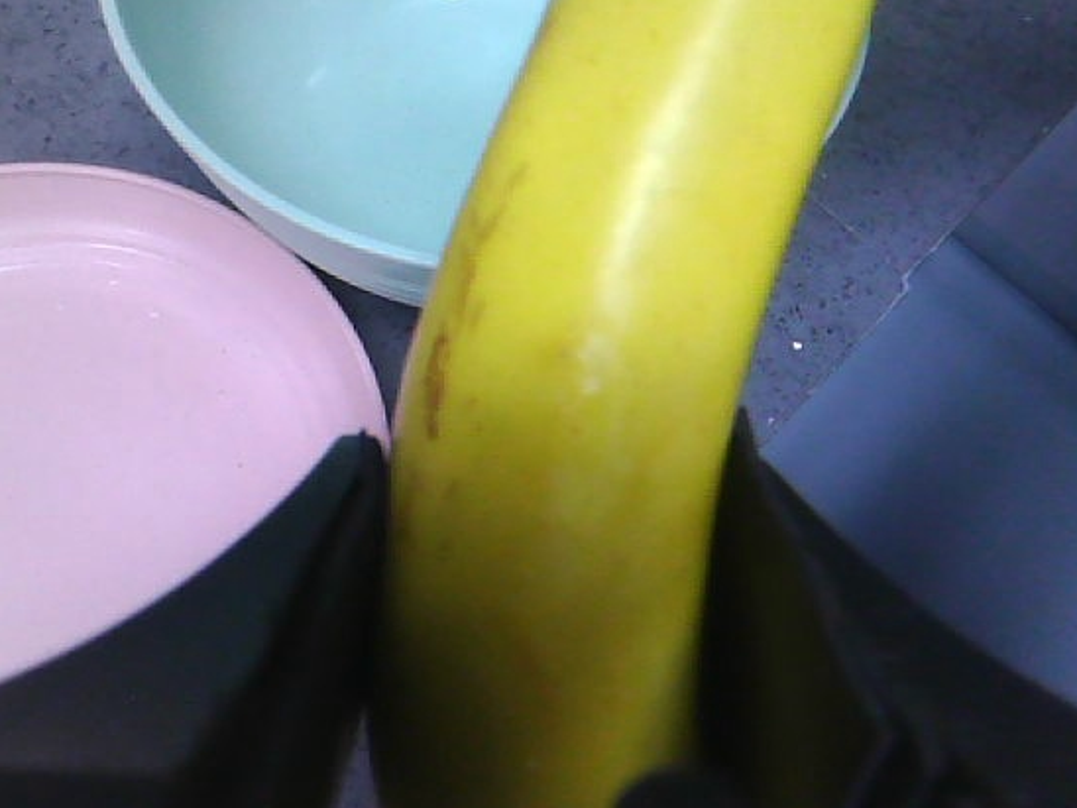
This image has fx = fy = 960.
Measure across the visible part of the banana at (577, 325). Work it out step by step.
True span ≈ 3.7 cm
Opposite edges: (433, 290), (745, 366)
Span in pixels = √((745 - 433)² + (366 - 290)²) = 321 px
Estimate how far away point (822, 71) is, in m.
0.11
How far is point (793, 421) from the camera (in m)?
0.31
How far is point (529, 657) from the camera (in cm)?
10.1
